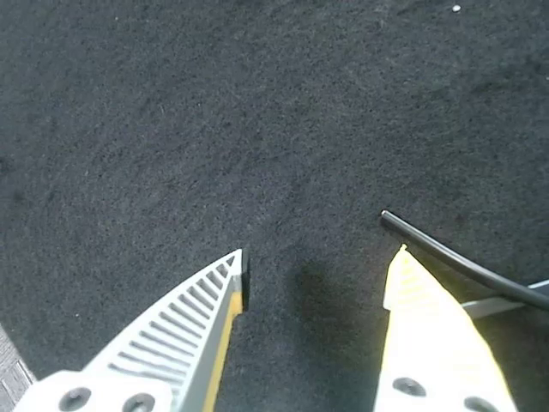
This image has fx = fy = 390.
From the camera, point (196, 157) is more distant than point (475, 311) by 3.2 cm.
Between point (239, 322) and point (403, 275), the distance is 6.2 cm.
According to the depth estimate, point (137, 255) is 15.5 cm from the camera.
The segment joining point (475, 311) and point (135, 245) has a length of 12.2 cm.
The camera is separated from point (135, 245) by 15.6 cm.
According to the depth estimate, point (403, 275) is 11.0 cm from the camera.
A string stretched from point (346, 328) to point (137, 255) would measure 8.4 cm.
